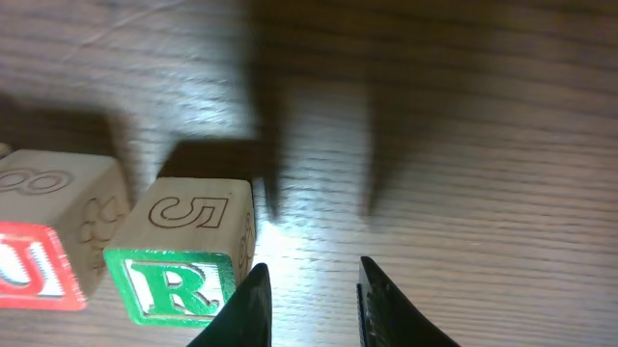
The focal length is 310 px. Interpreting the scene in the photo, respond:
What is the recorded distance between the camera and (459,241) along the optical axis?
0.112 metres

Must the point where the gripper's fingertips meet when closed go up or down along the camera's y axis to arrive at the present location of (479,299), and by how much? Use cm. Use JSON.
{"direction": "down", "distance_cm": 1.8}

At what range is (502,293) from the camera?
12.7 cm

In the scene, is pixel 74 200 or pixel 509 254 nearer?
pixel 74 200

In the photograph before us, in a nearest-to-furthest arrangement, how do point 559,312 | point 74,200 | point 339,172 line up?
point 74,200, point 339,172, point 559,312

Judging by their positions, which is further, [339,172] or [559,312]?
[559,312]

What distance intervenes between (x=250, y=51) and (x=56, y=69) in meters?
0.050

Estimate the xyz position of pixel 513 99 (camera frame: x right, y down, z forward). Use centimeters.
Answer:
(5.6, -2.0, 8.4)

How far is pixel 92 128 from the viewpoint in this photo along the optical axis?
8.7 centimetres

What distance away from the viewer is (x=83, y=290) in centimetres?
7.9

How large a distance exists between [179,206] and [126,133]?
0.085 feet

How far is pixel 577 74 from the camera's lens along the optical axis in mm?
81

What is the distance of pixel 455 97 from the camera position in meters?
0.084

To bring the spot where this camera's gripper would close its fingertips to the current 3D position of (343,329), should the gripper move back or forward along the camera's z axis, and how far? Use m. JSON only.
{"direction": "forward", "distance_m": 0.044}

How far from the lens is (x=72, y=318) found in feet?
0.438

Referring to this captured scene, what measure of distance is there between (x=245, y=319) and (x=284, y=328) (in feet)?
0.278

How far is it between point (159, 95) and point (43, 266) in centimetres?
4.9

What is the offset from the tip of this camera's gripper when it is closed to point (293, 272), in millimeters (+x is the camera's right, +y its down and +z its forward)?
(-5, 3, 24)

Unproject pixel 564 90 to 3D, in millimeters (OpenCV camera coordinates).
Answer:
(69, -22, 83)

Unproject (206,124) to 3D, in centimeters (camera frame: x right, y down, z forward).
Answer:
(-2.8, -1.3, 8.7)

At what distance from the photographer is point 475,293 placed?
127 mm

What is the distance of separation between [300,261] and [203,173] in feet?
0.159

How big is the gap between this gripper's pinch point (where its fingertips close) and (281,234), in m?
0.021

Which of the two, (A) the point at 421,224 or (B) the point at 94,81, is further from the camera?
(A) the point at 421,224

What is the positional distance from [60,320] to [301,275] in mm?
108

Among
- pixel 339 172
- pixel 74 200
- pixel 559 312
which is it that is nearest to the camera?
pixel 74 200

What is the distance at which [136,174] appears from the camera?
0.313 ft
